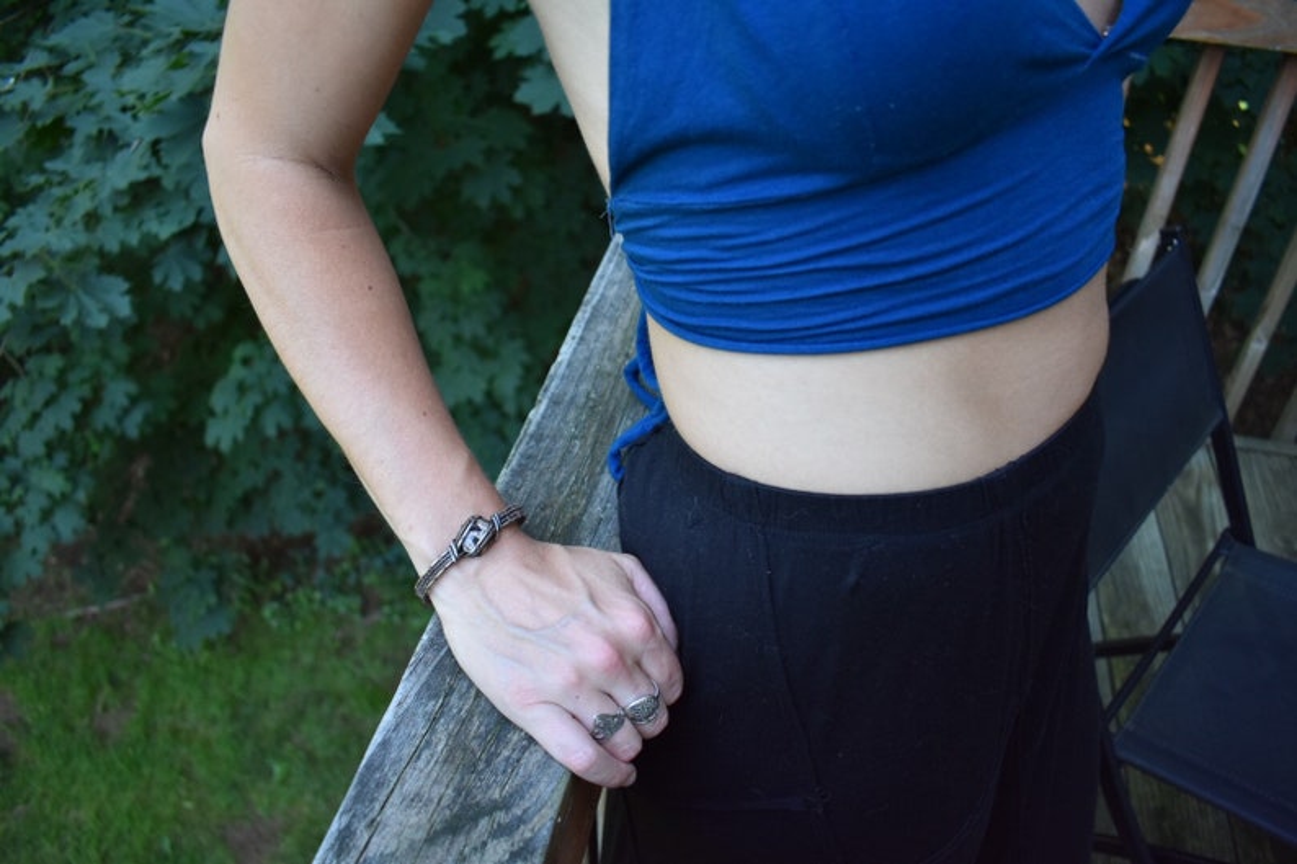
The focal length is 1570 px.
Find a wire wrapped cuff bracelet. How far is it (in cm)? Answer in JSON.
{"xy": [467, 546], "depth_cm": 82.0}
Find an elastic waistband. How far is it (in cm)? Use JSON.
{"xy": [886, 507], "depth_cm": 80.1}
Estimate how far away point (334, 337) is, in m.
0.813
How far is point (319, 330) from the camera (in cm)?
81.2
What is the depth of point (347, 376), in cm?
81.6
